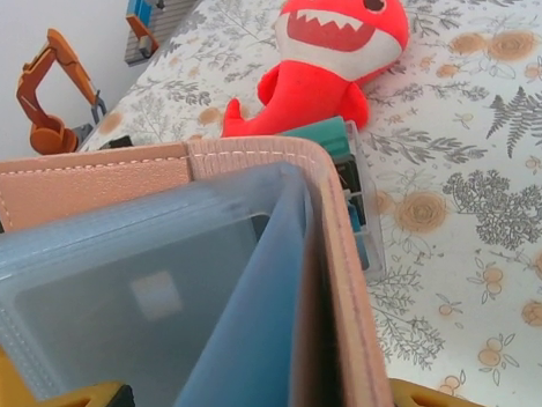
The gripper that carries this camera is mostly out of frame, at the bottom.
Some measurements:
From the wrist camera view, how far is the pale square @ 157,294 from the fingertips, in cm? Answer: 3.0 cm
